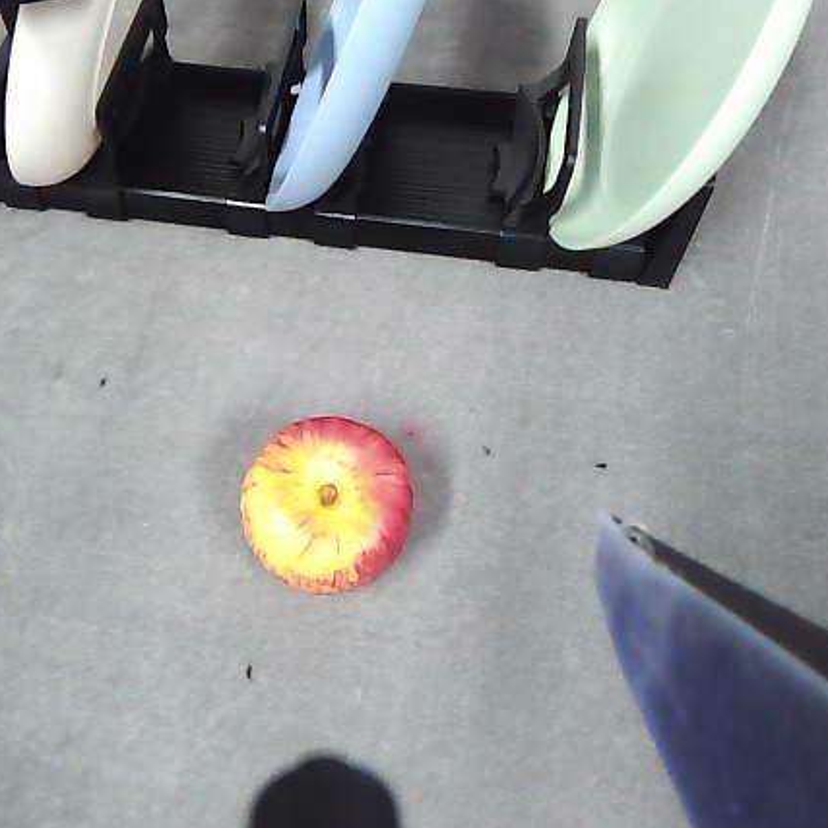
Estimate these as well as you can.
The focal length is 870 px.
On which side should I place a label so it sits over the yellow plate at x=72, y=57, left or right? left
If you pull the yellow plate at x=72, y=57 toward the centre of the photo, on which side of it are you, left or right? right
